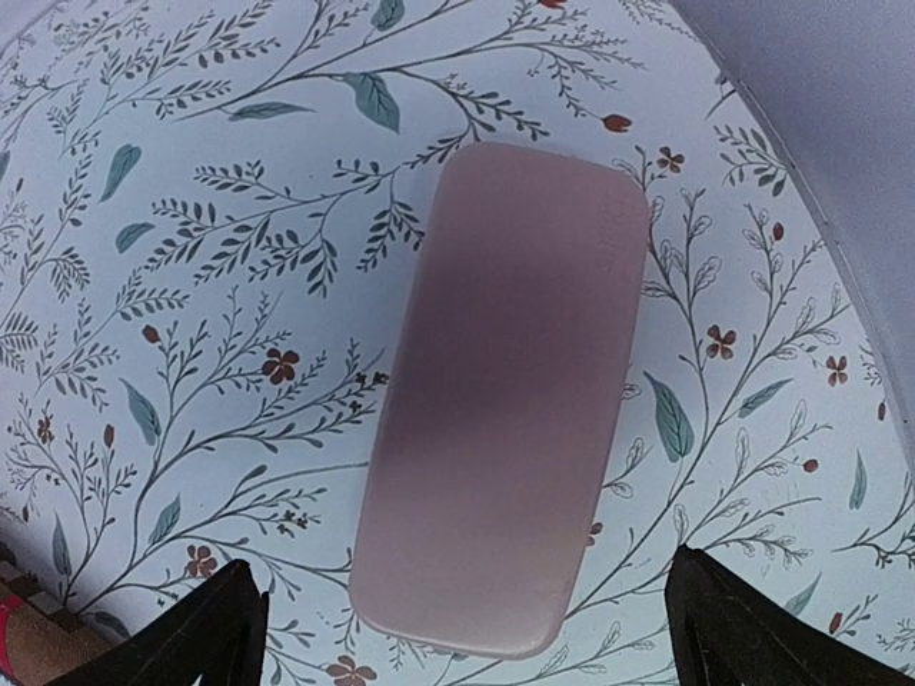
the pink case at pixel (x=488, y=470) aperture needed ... 2.7 in
